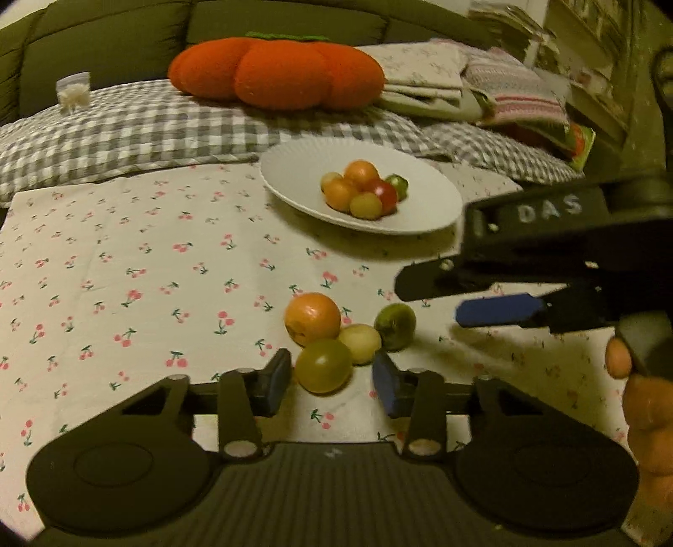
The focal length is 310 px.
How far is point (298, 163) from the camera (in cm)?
33.1
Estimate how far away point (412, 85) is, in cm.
55.1
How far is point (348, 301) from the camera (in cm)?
22.5
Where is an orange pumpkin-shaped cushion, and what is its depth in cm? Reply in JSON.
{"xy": [276, 75], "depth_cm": 32.6}
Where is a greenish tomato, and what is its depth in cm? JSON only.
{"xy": [400, 185], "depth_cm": 31.4}
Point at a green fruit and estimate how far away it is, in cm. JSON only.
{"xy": [396, 322], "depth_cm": 18.9}
